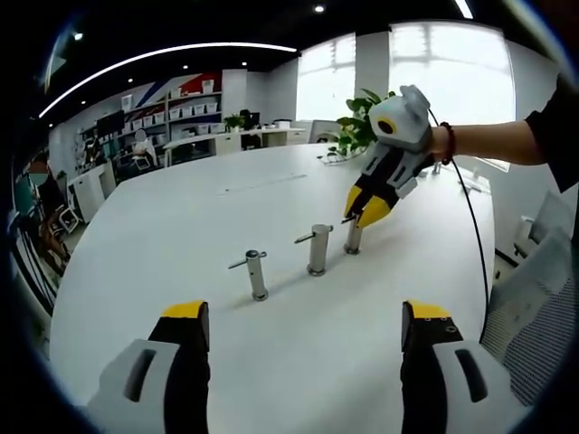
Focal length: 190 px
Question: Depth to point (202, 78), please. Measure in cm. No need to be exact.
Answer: 354 centimeters

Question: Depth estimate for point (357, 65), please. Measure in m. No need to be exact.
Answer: 2.17 meters

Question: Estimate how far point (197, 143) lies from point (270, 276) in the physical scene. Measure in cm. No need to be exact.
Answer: 420 centimeters

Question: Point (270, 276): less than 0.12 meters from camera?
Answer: no

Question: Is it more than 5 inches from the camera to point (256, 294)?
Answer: yes

